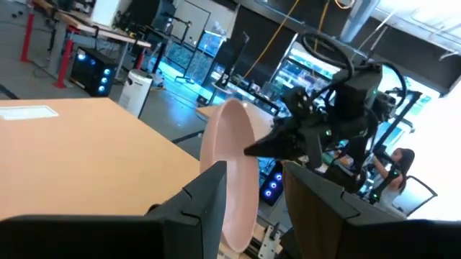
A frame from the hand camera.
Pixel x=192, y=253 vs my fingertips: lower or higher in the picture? Lower
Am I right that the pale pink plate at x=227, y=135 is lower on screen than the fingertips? No
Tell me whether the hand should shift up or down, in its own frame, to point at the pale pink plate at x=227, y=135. Down
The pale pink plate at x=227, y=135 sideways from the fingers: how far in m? Left by 0.02 m
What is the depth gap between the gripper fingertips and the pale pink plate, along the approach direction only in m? 0.24 m
